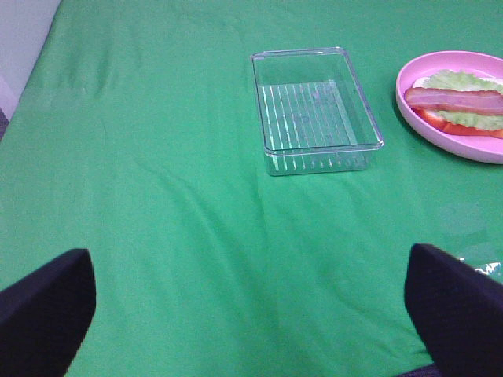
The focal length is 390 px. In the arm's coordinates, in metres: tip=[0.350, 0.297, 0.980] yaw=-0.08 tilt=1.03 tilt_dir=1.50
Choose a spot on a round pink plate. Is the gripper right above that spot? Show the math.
Round pink plate: pixel (479, 148)
Spot straight below the gripper: below the picture
Gap right in the picture ≈ 0.266 m
Gap up in the picture ≈ 0.248 m
Picture right, in the arm's axes = (cos(yaw), sin(yaw)) = (cos(-0.08), sin(-0.08)) = (0.997, -0.080)
Picture up, in the arm's axes = (-sin(yaw), cos(yaw)) = (0.080, 0.997)
Move = gap right × picture right + gap up × picture up = 0.266 × (0.997, -0.080) + 0.248 × (0.080, 0.997) = (0.285, 0.226) m
Goal = tip + move = (0.350, 0.297) + (0.285, 0.226) = (0.635, 0.523) m
Distance to move = √(0.285² + 0.226²) = 0.364 m
Lined up (within 0.02 m)? 0.364 ≥ 0.02, so no
